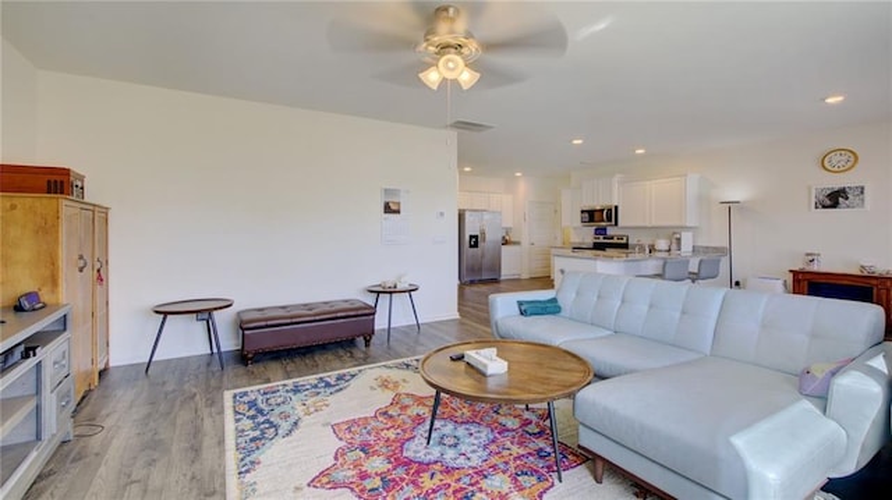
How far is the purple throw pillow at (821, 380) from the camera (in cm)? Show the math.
Opposite edges: (799, 393), (852, 359)
Actual span ≈ 28.6 cm
Span in pixels = √((852 − 799)² + (393 − 359)²) = 63 px
Focal length ≈ 410 px
Distance = focal length × actual span ÷ span in pixels = 410 × 28.6 ÷ 63 = 186.1 cm
